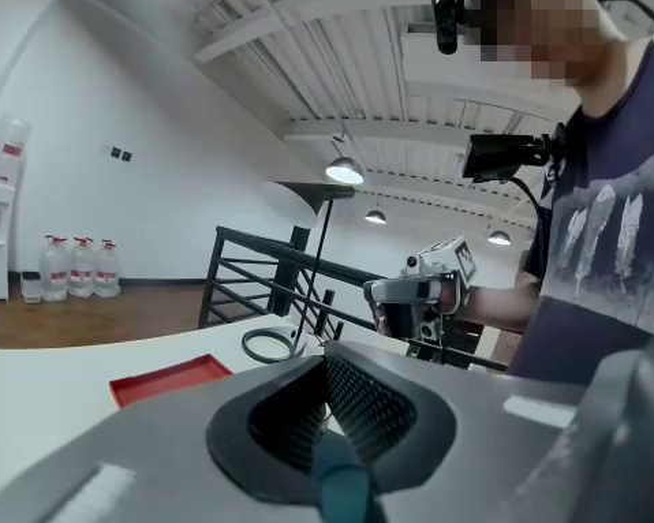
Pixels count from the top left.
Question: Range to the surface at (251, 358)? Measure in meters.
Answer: Maybe 0.433 meters.

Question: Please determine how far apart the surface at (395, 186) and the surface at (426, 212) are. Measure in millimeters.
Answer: They're about 1276 millimeters apart.

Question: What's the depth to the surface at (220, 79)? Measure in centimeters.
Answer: The surface at (220, 79) sits about 178.9 centimeters away.

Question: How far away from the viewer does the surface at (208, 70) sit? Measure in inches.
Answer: The camera is 63.5 inches from the surface at (208, 70).

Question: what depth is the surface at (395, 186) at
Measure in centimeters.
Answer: 385.0 centimeters, roughly.

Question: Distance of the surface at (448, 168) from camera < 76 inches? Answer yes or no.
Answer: no

